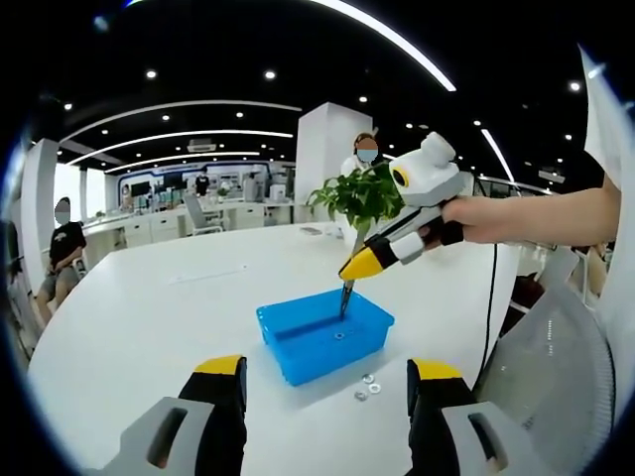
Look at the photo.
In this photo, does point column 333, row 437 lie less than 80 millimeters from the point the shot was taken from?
Nope

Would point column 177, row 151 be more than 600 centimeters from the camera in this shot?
Nope

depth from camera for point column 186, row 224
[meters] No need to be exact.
2.20 meters

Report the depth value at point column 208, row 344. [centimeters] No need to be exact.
27 centimeters

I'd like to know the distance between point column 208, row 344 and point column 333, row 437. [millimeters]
230 millimeters

